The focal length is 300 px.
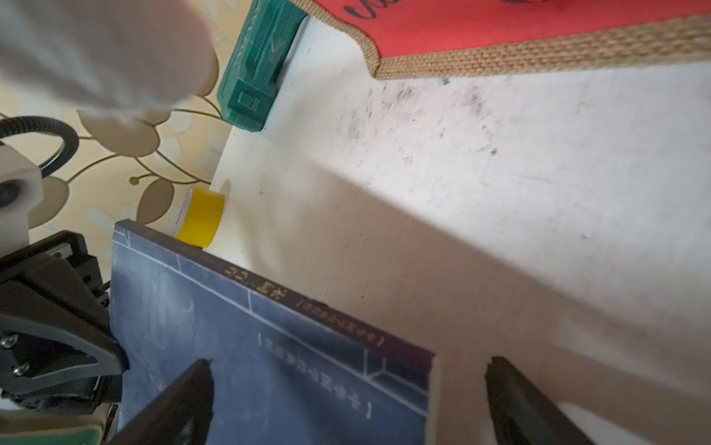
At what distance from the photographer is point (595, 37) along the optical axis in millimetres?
100

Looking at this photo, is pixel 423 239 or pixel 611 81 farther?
pixel 423 239

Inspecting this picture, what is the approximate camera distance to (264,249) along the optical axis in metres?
0.285

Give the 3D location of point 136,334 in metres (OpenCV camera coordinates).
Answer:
(-0.125, 0.059, 0.170)

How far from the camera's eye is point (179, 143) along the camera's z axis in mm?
662

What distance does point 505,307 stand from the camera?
10.8 centimetres

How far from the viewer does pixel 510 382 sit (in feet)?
0.280

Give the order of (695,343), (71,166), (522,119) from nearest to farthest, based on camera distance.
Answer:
(695,343)
(522,119)
(71,166)

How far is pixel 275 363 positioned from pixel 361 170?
0.400ft

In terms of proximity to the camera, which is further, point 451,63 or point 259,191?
point 259,191

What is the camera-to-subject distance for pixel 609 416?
0.082 m

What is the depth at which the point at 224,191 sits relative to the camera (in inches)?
20.29

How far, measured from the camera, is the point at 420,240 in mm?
144

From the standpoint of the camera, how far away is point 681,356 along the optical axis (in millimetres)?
75

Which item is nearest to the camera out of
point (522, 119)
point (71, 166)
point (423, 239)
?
point (522, 119)

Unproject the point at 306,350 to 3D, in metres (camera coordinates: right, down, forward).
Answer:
(-0.016, 0.037, 0.096)

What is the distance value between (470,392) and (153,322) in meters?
0.155

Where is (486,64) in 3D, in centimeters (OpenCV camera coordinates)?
(5.9, -6.7, 13.5)

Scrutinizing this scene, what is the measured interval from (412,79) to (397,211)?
0.078 meters

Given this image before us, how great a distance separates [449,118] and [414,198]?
1.60 inches

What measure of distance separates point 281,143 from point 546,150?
0.951ft

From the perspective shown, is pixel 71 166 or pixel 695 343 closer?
pixel 695 343

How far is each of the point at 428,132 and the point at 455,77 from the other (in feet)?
0.094
